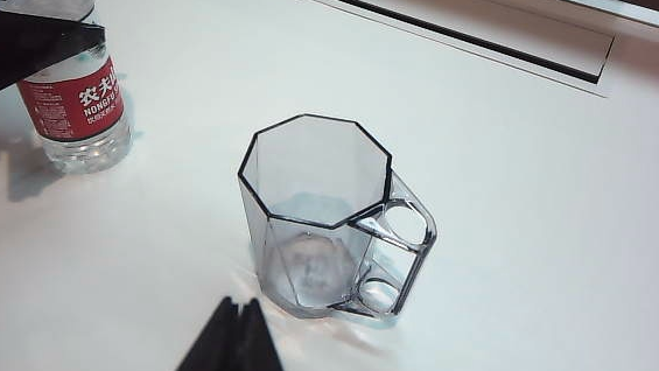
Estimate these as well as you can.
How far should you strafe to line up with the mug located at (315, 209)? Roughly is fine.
right 2cm

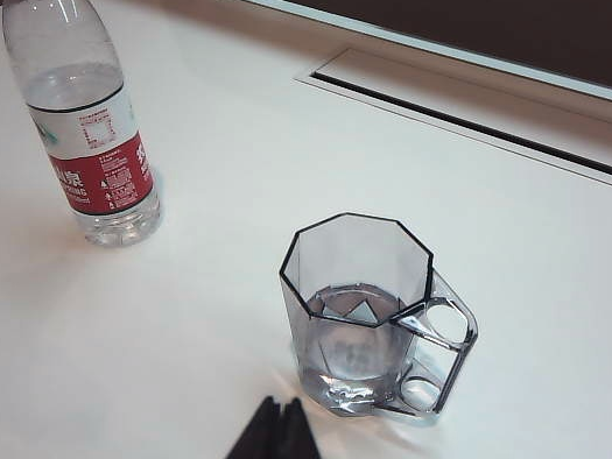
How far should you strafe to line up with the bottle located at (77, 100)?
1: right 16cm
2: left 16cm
2

